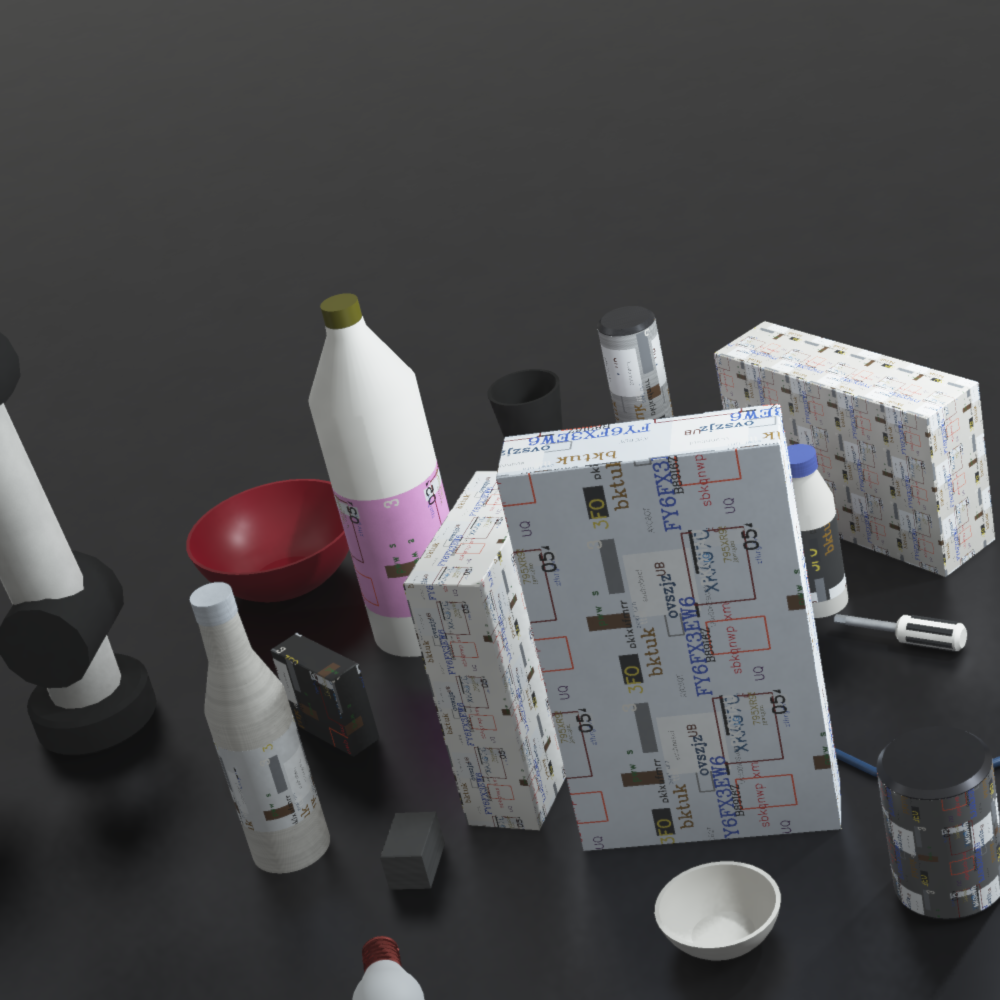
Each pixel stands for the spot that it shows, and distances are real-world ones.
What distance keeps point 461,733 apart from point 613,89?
1477 millimetres

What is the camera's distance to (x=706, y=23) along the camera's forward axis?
3.05m

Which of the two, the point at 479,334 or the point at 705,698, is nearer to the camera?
the point at 705,698

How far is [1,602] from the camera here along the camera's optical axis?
82.29 inches

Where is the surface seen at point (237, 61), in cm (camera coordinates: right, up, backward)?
(-38.8, 64.9, -331.6)

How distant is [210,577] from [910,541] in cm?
60.2

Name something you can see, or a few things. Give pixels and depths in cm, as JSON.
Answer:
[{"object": "can", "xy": [941, 821], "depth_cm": 143.2}, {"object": "bulb", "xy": [385, 973], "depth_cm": 147.5}]

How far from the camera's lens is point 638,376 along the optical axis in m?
2.03

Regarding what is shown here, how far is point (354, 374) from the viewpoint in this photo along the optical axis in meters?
1.75

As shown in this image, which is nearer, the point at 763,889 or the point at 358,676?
the point at 763,889

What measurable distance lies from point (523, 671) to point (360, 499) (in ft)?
0.85

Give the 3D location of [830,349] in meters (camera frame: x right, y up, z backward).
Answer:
(0.275, 0.125, -1.867)

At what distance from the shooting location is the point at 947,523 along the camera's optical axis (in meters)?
1.80

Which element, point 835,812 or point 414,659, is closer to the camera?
point 835,812

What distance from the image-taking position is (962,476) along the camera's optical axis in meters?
1.79

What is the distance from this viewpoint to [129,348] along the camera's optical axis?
8.267ft

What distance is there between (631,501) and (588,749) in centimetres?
20.7

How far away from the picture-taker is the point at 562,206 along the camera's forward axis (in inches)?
102.94
